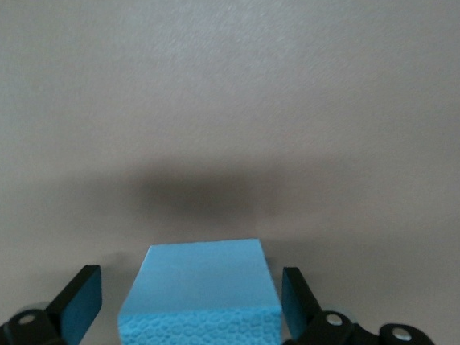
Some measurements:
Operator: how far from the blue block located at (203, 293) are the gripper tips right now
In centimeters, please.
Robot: 4.1 cm.
